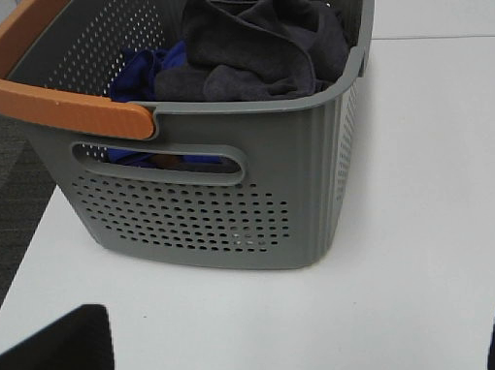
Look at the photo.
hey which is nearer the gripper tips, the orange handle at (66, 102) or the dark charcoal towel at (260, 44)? orange handle
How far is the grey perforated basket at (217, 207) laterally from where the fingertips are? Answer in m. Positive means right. -0.060
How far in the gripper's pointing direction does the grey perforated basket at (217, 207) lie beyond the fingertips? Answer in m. 0.240
